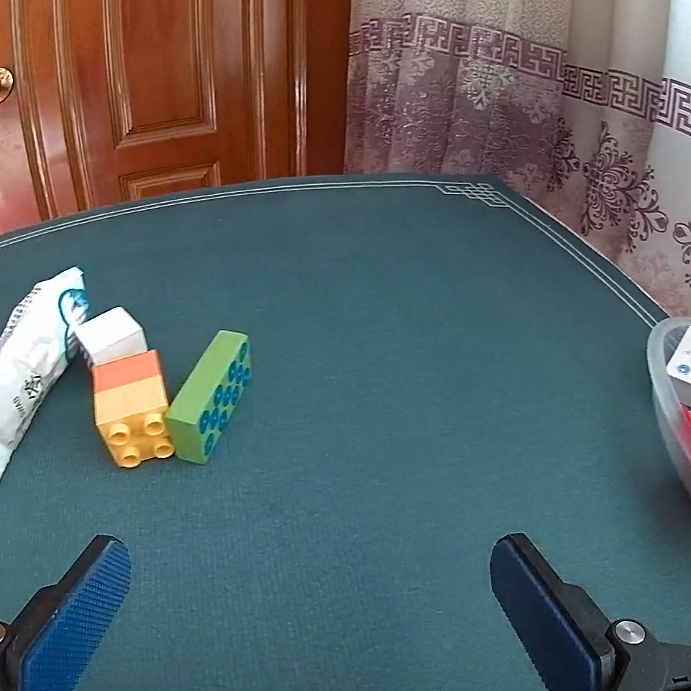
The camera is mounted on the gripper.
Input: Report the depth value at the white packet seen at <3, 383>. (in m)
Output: About 0.172 meters
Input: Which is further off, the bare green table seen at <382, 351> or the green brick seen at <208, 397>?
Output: The bare green table
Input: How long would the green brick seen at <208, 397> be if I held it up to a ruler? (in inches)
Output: About 2.6 inches
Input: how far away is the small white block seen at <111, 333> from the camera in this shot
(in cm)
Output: About 21.1 centimeters
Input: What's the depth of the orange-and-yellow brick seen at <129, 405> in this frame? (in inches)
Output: About 6.9 inches
